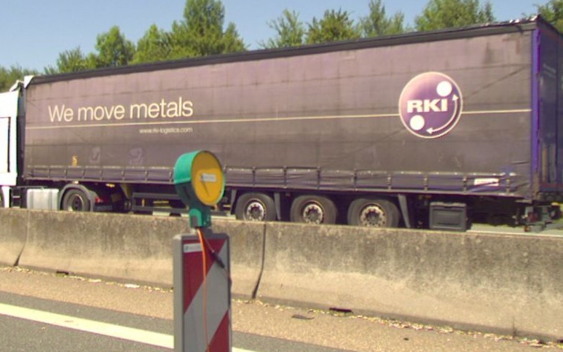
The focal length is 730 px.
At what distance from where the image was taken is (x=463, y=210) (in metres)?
13.3

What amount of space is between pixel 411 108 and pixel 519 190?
7.69 ft

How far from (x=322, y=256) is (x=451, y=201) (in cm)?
724

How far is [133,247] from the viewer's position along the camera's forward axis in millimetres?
8689

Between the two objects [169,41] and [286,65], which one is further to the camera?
[169,41]

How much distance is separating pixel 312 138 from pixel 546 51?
453cm

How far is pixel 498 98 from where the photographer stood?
13.0 meters

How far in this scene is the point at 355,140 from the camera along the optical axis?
47.3 ft

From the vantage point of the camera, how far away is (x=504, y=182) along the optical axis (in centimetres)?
1294

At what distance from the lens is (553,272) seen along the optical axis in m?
6.25

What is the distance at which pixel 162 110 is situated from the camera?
17026 mm

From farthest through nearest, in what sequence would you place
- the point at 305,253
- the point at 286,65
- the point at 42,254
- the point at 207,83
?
1. the point at 207,83
2. the point at 286,65
3. the point at 42,254
4. the point at 305,253

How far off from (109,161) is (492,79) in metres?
9.37

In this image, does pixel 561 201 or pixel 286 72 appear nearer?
pixel 561 201

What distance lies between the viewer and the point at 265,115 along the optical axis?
50.8 ft

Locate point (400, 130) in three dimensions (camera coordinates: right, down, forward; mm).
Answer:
(2171, -832, 13916)

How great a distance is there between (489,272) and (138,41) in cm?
4759

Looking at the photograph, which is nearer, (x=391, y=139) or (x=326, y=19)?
(x=391, y=139)

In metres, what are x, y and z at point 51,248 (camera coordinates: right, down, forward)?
(-3.09, 0.95, 9.50)

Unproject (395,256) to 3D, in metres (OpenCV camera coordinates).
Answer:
(1.02, 0.72, 6.94)

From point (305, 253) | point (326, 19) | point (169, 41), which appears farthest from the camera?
point (169, 41)

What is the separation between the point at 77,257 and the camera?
914 cm

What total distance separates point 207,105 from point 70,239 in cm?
748
